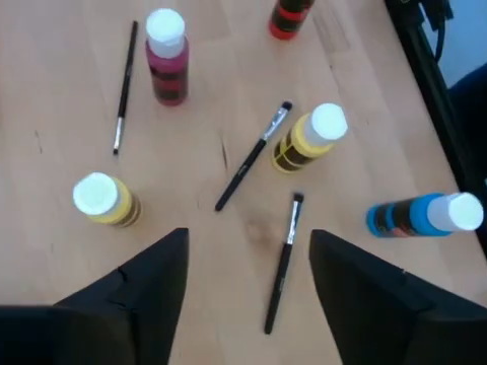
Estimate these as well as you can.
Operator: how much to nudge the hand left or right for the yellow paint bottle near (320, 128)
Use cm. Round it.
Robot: Right: 6 cm.
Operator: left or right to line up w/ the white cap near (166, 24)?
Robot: Left.
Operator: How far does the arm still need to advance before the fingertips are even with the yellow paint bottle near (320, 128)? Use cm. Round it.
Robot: 13 cm.
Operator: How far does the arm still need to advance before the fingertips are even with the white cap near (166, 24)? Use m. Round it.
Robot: 0.15 m.
